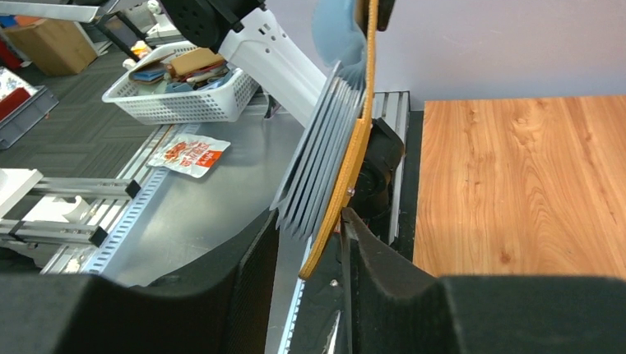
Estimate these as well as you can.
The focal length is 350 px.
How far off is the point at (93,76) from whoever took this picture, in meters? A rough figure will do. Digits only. 3.46
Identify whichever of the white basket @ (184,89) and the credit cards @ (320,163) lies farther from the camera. white basket
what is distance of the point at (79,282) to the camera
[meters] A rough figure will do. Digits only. 0.04
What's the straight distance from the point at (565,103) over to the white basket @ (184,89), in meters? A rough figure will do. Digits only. 0.73
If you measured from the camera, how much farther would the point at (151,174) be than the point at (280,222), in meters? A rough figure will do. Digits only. 0.60
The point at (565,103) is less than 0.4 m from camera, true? nope
